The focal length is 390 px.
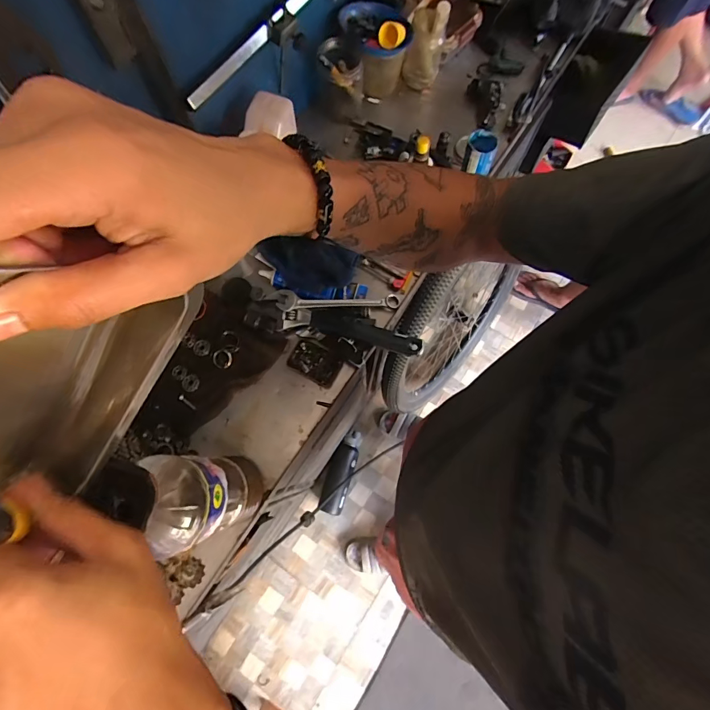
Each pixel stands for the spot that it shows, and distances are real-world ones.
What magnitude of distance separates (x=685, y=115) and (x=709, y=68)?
190mm

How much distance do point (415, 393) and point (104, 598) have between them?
4.174ft

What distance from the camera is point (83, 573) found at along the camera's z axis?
17.9 centimetres

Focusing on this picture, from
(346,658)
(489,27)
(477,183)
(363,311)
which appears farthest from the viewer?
(346,658)

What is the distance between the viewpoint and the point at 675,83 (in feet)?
6.060

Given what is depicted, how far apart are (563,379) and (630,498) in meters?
0.097

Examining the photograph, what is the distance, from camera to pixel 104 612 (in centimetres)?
17.4

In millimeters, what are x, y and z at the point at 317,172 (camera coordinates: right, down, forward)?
(-20, -95, 205)

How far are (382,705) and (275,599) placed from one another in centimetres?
48.8

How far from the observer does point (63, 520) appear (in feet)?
0.664

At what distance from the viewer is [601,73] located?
1048 millimetres

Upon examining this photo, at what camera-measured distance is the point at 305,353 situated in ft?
2.334

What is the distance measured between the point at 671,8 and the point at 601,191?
1.953 meters

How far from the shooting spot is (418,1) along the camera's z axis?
853 millimetres

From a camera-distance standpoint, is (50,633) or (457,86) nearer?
(50,633)

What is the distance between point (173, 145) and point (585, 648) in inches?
12.50

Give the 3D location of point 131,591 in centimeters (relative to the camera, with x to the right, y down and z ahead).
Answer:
(-10.6, 11.3, 18.8)

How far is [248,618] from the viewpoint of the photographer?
143.9cm

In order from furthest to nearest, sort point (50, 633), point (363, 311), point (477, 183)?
point (363, 311), point (477, 183), point (50, 633)

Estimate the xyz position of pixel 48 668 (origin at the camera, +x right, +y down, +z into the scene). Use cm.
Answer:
(-12.1, 12.4, 15.6)

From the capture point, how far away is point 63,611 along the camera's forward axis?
0.536 ft

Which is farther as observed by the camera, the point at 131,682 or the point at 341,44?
the point at 341,44
